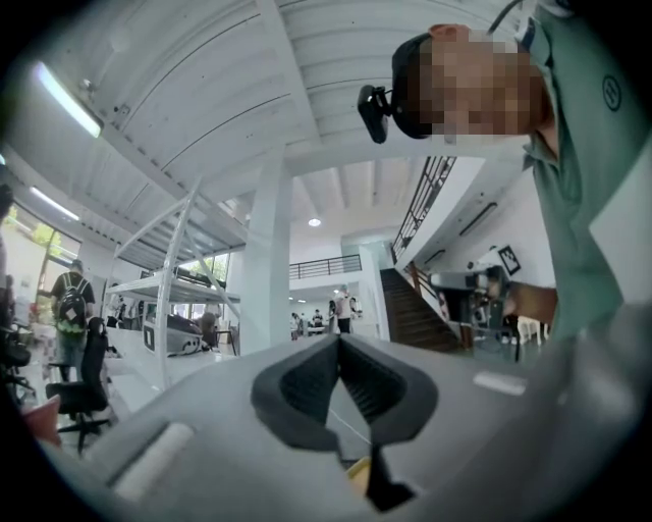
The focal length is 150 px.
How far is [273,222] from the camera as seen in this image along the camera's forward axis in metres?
0.965

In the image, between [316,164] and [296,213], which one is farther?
[296,213]

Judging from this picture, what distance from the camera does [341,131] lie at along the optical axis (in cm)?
125.4

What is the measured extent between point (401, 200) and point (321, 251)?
4.296 meters

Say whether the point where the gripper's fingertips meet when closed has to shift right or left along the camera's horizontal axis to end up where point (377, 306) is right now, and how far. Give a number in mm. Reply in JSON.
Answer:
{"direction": "right", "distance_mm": 762}

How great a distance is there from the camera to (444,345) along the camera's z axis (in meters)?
2.145

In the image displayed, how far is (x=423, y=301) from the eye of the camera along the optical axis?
361.9cm

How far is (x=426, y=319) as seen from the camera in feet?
9.514

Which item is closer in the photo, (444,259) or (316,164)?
(316,164)

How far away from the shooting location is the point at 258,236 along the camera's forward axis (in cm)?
95.3

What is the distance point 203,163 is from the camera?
1.293 m

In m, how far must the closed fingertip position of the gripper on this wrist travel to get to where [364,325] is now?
2.938

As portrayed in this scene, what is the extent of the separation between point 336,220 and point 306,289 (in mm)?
3269

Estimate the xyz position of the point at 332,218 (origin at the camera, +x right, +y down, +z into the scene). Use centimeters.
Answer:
(0.7, -188.0, 683.0)

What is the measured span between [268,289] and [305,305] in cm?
579.1

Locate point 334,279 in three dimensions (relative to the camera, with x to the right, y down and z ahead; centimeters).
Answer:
(8.6, 76.5, 592.3)

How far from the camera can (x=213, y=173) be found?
1460mm

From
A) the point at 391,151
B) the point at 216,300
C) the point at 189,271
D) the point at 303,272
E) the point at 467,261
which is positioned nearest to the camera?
the point at 216,300

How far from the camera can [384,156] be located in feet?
4.242

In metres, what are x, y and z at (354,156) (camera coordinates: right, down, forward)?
(0.203, -0.982, 1.292)

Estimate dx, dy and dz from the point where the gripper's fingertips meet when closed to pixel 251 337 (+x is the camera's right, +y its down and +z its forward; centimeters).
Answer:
(-45.2, 37.2, 62.3)

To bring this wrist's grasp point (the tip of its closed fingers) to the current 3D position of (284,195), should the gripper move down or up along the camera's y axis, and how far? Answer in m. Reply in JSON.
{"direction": "up", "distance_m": 0.592}

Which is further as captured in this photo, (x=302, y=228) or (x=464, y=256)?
(x=302, y=228)

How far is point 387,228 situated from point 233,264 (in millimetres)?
6925

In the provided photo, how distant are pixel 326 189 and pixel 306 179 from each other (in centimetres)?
89.8

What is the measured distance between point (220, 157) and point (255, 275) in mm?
1525

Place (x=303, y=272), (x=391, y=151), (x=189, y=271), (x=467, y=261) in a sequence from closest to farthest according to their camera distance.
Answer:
(x=391, y=151) → (x=467, y=261) → (x=189, y=271) → (x=303, y=272)
